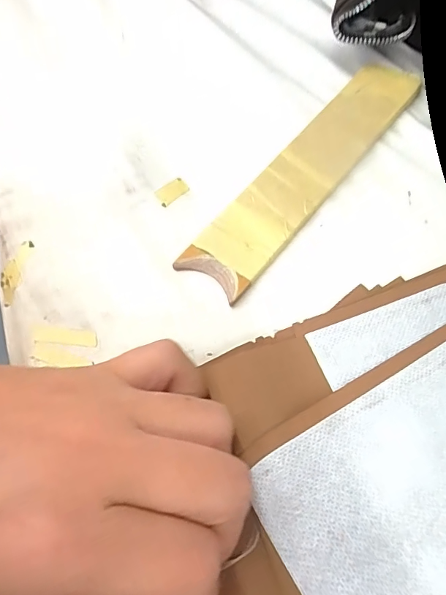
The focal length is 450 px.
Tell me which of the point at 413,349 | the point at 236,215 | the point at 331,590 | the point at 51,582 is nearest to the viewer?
the point at 51,582

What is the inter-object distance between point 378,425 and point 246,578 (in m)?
0.07

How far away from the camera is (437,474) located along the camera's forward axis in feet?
0.52

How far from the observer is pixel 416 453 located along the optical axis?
161 mm

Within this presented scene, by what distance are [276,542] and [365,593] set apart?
0.03m

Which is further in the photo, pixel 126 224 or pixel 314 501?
pixel 126 224

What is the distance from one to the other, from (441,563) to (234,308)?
0.379 feet

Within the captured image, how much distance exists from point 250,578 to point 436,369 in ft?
0.34

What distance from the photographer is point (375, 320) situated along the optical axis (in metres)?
0.19

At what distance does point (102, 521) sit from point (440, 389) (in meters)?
0.13

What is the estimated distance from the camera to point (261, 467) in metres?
0.15

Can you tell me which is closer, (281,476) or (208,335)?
(281,476)

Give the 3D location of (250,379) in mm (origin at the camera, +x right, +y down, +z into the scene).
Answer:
(11, 31, 173)

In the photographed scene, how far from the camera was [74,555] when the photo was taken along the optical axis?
0.11 metres

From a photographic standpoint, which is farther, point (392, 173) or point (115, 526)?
point (392, 173)

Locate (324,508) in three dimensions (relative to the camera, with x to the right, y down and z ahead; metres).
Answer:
(0.033, 0.069, 0.147)

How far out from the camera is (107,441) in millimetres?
126

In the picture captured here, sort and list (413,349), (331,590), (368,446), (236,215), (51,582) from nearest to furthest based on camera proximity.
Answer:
1. (51,582)
2. (331,590)
3. (368,446)
4. (413,349)
5. (236,215)

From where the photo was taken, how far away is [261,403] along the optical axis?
167 mm

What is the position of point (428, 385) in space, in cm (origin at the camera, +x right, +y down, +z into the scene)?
(8.0, 3.4, 17.5)

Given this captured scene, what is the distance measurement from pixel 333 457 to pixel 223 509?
4.9 cm

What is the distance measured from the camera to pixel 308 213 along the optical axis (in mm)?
215

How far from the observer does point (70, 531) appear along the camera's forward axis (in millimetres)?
109
